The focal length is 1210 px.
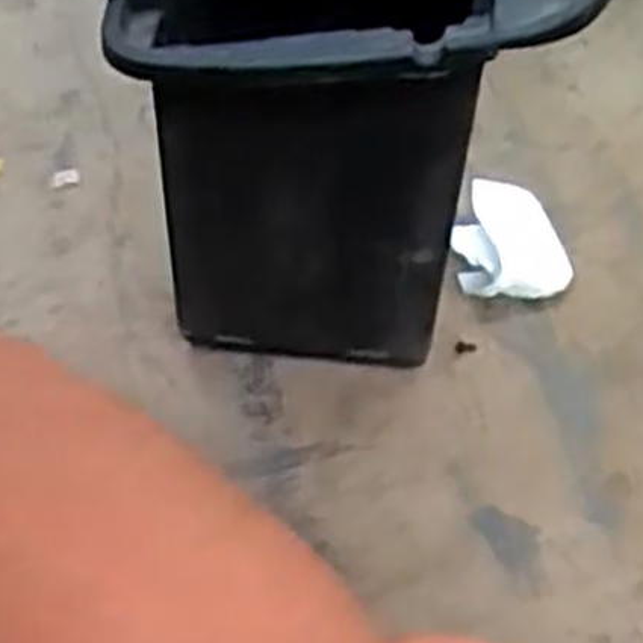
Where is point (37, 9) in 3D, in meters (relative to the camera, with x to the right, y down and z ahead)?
(-0.273, -0.298, 1.148)

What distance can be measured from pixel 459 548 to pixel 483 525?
2.4 centimetres

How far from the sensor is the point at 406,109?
26.67 inches

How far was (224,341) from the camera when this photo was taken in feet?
2.992

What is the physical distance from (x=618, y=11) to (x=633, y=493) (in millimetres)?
566

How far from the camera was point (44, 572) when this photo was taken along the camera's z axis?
0.816 feet

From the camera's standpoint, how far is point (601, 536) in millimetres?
838

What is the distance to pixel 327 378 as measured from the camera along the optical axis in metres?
0.911

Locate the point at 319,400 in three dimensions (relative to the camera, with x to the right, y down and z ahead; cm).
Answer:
(-0.1, 5.7, 89.8)

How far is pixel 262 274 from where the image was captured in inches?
32.47

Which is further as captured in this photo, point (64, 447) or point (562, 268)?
point (562, 268)

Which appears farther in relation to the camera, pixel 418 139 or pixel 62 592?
pixel 418 139

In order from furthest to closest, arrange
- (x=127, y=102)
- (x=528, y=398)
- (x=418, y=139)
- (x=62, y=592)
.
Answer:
1. (x=127, y=102)
2. (x=528, y=398)
3. (x=418, y=139)
4. (x=62, y=592)

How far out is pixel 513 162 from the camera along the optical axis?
106.8cm

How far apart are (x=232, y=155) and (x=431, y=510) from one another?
289 millimetres

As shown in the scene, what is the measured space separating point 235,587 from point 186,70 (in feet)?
1.513

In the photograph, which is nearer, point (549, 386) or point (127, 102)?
point (549, 386)

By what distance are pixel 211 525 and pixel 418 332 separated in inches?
24.38

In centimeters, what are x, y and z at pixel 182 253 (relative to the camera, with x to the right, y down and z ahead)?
(-9.5, -4.7, 82.6)

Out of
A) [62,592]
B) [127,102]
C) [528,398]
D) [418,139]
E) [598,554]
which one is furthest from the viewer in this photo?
[127,102]

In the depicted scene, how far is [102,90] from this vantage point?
112.9 cm

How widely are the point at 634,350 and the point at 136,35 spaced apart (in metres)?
0.464

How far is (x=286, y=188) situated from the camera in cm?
74.9
